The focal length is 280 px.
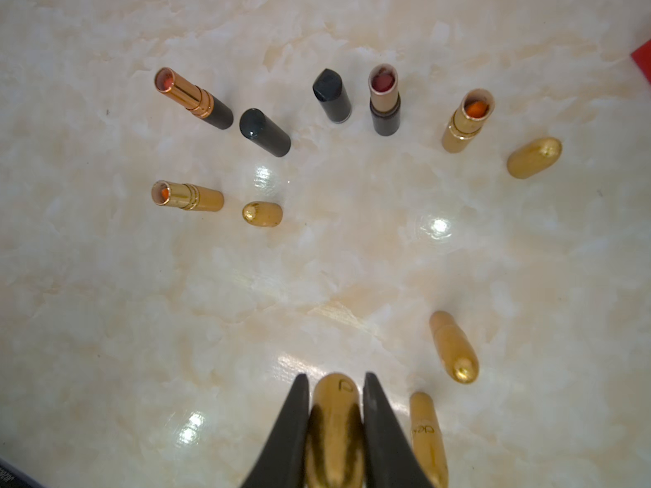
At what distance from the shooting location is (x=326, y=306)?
23.1 cm

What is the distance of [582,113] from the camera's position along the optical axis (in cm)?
18.2

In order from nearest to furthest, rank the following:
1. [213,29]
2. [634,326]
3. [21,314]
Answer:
[634,326]
[213,29]
[21,314]

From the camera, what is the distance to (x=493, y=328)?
198 mm

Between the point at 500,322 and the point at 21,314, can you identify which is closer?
the point at 500,322

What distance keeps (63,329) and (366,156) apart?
0.359m

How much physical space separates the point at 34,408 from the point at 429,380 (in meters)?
0.419

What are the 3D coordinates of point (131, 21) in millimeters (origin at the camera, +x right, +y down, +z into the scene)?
(-196, -211, 282)

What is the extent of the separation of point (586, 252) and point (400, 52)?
0.624ft

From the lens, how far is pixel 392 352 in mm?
218

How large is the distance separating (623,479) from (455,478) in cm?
10.5

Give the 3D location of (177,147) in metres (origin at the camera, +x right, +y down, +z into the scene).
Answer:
(-0.141, -0.087, 0.268)

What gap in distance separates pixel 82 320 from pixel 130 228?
0.361ft

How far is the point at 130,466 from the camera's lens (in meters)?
0.287

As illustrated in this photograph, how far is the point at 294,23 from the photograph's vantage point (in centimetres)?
23.6

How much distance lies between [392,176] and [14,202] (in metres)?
0.424

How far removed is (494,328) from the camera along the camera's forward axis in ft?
0.650

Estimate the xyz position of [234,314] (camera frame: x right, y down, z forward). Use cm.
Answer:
(-8.1, 5.8, 25.4)

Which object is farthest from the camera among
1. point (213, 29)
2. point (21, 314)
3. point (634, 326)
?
point (21, 314)

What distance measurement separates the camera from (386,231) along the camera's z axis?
217 mm

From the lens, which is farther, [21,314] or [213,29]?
[21,314]

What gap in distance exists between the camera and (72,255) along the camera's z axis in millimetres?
306

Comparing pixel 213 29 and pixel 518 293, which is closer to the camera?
pixel 518 293
